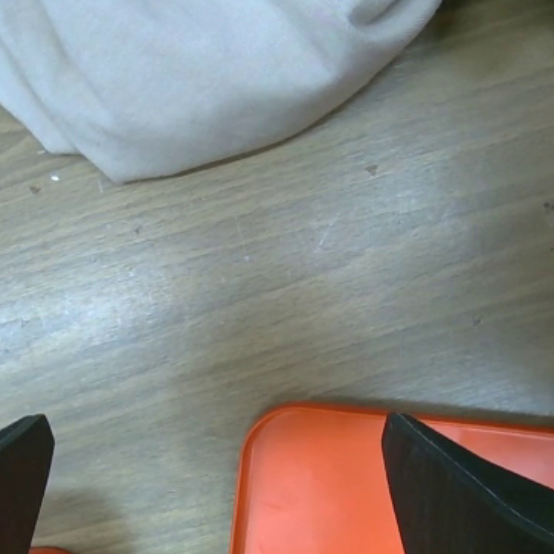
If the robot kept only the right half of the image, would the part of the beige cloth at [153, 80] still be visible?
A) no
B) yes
A

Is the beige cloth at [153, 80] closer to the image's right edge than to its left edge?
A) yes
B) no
B

